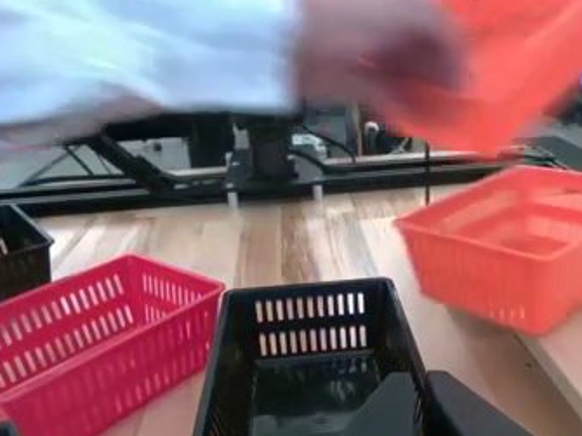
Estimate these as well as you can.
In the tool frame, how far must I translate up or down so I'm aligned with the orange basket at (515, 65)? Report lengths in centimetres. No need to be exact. up 7 cm
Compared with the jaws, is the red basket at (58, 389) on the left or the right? left
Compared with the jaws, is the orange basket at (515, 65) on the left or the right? right
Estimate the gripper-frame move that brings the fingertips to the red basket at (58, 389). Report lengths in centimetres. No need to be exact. left 18 cm, down 10 cm, forward 18 cm
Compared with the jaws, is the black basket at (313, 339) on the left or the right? left
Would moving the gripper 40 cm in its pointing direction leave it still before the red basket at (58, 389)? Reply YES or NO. NO
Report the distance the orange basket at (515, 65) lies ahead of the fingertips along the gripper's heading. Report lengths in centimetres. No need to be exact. 18 cm
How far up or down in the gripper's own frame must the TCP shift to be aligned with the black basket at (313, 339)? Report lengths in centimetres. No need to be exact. down 12 cm
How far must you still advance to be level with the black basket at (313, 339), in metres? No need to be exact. 0.28 m
